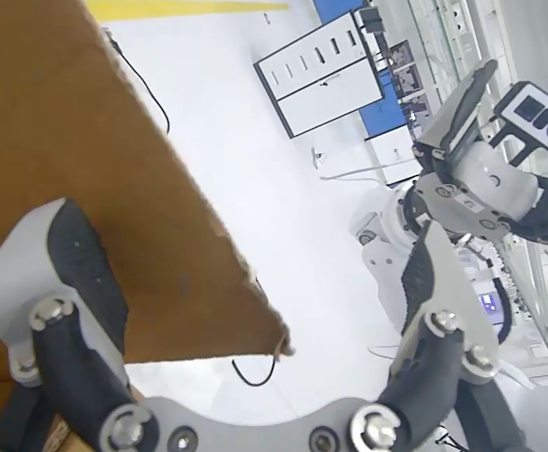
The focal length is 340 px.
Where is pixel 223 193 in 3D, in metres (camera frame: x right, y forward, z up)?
(-0.275, 1.826, 0.178)

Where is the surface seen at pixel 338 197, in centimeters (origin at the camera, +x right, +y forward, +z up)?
(70.0, 371.5, 31.8)

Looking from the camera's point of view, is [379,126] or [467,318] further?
[379,126]

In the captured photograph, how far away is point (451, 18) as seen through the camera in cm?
516.1

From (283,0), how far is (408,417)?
4.772m

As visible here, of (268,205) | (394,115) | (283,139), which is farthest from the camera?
(394,115)

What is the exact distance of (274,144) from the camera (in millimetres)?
2640

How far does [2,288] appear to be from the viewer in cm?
7.6

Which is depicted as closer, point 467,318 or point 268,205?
point 467,318

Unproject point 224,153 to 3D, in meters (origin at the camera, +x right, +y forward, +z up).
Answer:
(-0.286, 1.944, 0.427)

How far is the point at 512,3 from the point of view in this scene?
16.132 ft

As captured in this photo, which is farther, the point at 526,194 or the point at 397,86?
the point at 397,86

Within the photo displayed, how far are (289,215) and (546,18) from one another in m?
5.633

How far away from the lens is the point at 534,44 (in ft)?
16.958

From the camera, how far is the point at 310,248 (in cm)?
270.4

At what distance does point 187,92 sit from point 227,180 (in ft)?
1.730

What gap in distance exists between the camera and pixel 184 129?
165.5 cm

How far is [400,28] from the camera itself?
5.418 m

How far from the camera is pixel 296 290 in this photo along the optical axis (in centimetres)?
229.4

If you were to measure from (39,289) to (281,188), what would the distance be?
2.480 metres

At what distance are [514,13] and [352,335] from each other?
218.53 inches

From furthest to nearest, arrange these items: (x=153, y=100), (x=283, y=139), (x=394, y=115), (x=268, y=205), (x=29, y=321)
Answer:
(x=394, y=115) > (x=283, y=139) > (x=268, y=205) > (x=153, y=100) > (x=29, y=321)

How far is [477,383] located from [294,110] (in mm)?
2949
